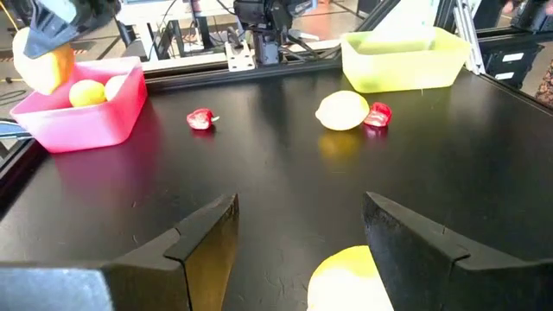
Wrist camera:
Question: In mm, what is the displacement from the camera's optical center to the red pepper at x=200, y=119? Use the axes x right, y down, z forward.
Answer: (-112, -55, 406)

Question: What is the position of the lemon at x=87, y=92 in mm, measured from the camera along the axes x right, y down, z forward?
Answer: (-308, -106, 448)

